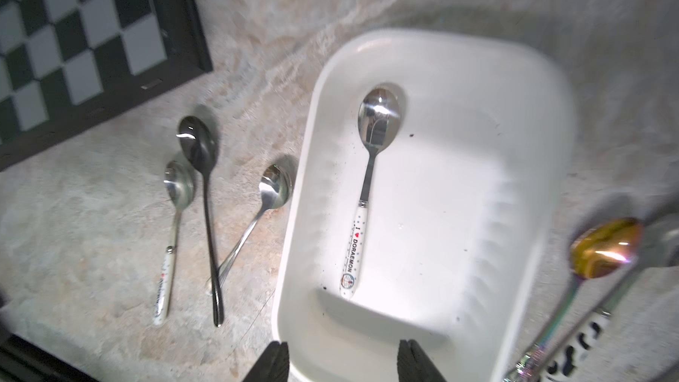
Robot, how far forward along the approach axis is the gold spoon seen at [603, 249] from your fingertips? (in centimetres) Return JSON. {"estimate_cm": 9.4}
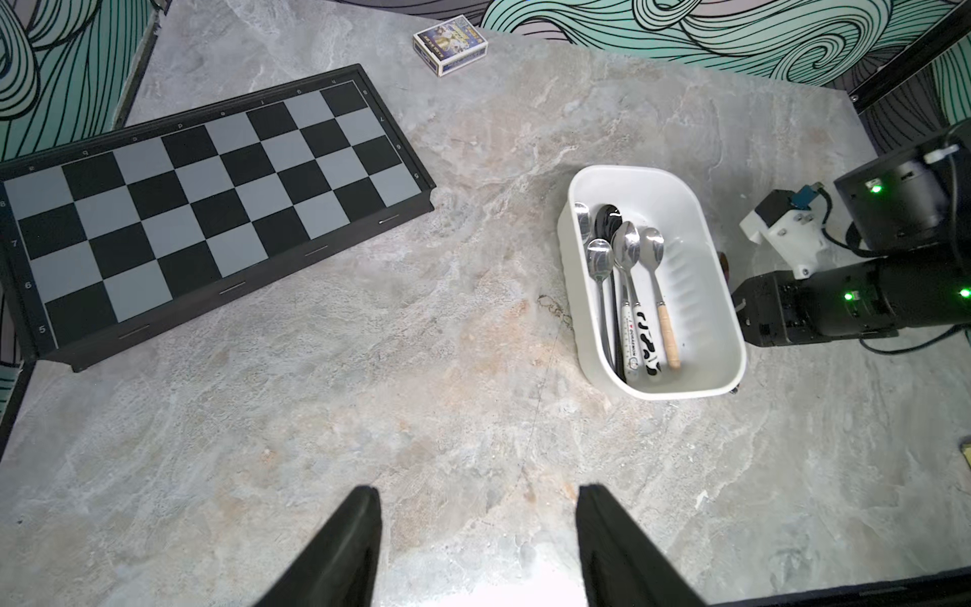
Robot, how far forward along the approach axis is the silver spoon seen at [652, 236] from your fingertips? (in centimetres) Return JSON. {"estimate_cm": 35.3}
